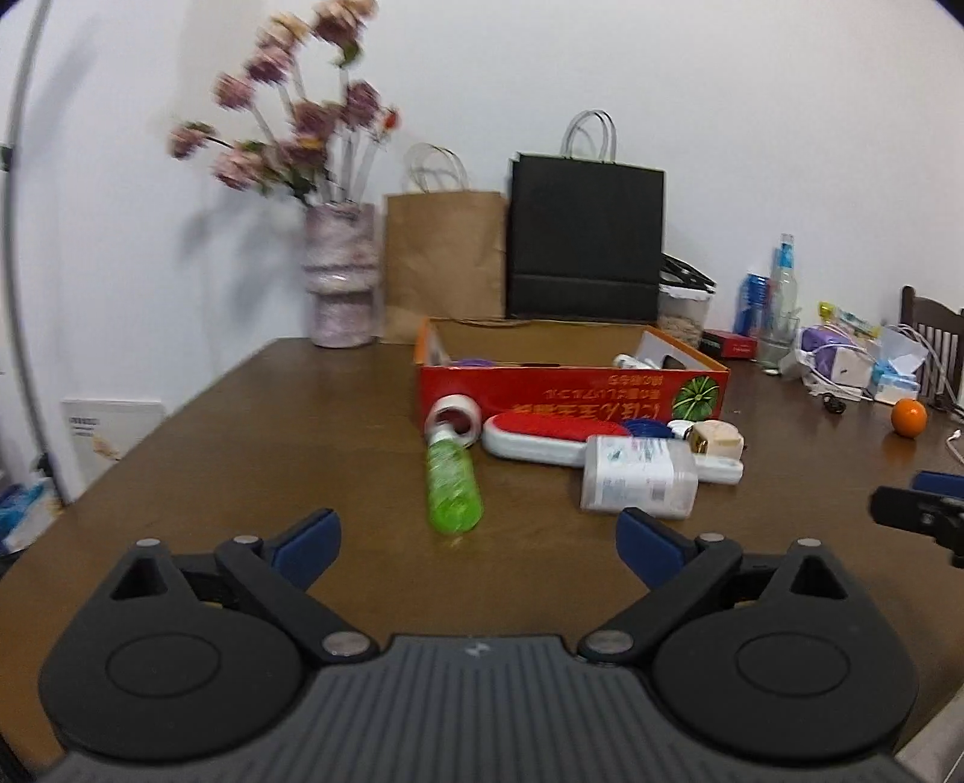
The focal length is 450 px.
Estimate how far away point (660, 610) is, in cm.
6.8
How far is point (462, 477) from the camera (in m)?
0.310
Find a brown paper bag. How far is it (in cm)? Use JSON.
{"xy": [443, 265], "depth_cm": 72.6}
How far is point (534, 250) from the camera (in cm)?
68.3
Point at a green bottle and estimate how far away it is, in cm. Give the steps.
Position in the image: (453, 486)
Opposite edges: (425, 480), (475, 477)
Size in pixels = √((475 − 425)² + (480 − 477)²) = 50 px
True size ≈ 3.5 cm
Distance from the camera = focal length × true size / size in pixels = 450 × 3.5 / 50 = 31.5 cm
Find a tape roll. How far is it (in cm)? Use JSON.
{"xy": [453, 417], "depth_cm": 40.5}
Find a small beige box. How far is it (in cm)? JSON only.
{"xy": [717, 438], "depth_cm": 36.9}
